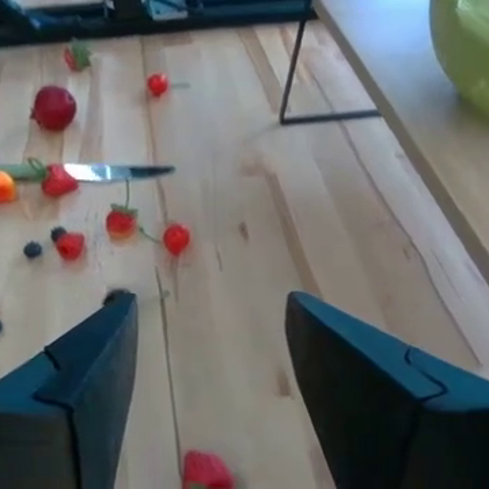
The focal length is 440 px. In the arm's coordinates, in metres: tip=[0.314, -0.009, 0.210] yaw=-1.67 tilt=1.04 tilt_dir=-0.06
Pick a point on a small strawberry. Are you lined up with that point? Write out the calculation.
Small strawberry: at (204, 469)
Where the gripper would land, going straight down: (220, 487)
Error right in the picture ≈ -0.010 m
Error up in the picture ≈ 0.006 m
Picture right, in the arm's axes = (cos(yaw), sin(yaw)) = (cos(-1.67), sin(-1.67)) = (-0.099, -0.995)
Picture up, in the arm's axes = (-sin(yaw), cos(yaw)) = (0.995, -0.099)
Move = error right × picture right + error up × picture up = -0.010 × (-0.099, -0.995) + 0.006 × (0.995, -0.099) = (0.007, 0.009) m
Goal = tip + move = (0.314, -0.009) + (0.007, 0.009) = (0.321, 0.000) m
Distance to move = √(0.007² + 0.009²) = 0.011 m
Lined up (within 0.02 m)? 0.011 < 0.02, so yes
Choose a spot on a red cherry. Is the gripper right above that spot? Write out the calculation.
Red cherry: at (177, 235)
Where the gripper would land, going straight down: (220, 487)
Error right in the picture ≈ -0.027 m
Error up in the picture ≈ 0.189 m
Picture right, in the arm's axes = (cos(yaw), sin(yaw)) = (cos(-1.67), sin(-1.67)) = (-0.099, -0.995)
Picture up, in the arm's axes = (-sin(yaw), cos(yaw)) = (0.995, -0.099)
Move = error right × picture right + error up × picture up = -0.027 × (-0.099, -0.995) + 0.189 × (0.995, -0.099) = (0.191, 0.008) m
Goal = tip + move = (0.314, -0.009) + (0.191, 0.008) = (0.505, -0.001) m
Distance to move = √(0.191² + 0.008²) = 0.191 m
Lined up (within 0.02 m)? 0.191 ≥ 0.02, so no
